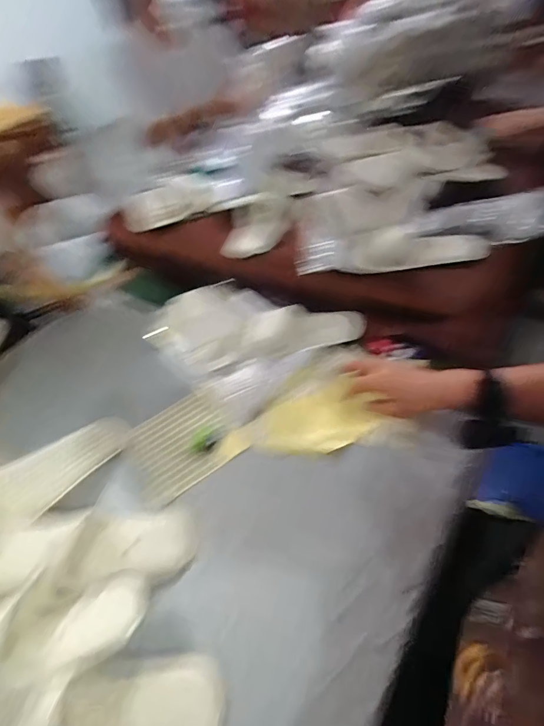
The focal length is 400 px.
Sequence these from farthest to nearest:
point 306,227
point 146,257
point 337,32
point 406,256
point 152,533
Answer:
point 337,32
point 146,257
point 306,227
point 406,256
point 152,533

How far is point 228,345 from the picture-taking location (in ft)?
2.499

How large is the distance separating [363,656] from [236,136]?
49.41 inches

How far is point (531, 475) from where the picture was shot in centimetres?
67.3

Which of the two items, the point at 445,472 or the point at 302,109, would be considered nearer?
the point at 445,472

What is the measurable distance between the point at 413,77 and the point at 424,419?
1296 millimetres

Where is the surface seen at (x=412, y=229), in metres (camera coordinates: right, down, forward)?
(0.267, -0.254, 0.766)

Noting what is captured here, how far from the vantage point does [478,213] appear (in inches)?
29.00

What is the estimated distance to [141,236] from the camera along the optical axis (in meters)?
1.011

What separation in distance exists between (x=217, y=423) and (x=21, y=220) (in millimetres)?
1084

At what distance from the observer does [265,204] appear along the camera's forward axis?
2.881 feet

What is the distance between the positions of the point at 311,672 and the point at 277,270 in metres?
0.638

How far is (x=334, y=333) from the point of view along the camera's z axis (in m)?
0.739

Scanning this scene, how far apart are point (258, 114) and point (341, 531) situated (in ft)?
4.243

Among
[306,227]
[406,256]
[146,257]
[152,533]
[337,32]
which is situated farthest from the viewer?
[337,32]

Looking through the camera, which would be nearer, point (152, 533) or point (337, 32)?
point (152, 533)

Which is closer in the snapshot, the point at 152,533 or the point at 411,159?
the point at 152,533

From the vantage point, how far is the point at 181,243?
92.7 cm

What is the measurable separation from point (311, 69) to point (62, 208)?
951mm

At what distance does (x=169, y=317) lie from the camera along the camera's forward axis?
2.863 feet

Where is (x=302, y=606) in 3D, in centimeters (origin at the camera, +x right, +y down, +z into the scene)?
(3.7, 29.9, 49.6)

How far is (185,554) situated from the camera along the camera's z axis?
1.751 ft

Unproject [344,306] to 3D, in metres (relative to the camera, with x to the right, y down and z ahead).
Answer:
(0.139, -0.108, 0.774)
